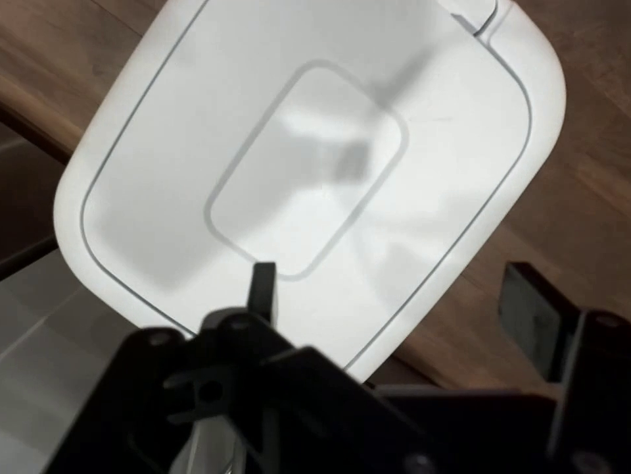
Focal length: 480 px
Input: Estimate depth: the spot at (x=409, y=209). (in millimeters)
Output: Around 376mm.
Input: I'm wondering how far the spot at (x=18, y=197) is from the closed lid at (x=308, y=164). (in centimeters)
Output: The distance is about 50.8cm.
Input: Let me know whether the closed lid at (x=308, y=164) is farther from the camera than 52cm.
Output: No
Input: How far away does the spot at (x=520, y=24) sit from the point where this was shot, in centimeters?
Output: Its depth is about 36.6cm.
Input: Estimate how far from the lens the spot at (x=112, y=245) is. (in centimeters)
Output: Roughly 38.7cm from the viewpoint.
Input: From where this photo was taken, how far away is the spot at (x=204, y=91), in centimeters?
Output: That's 36.9cm.
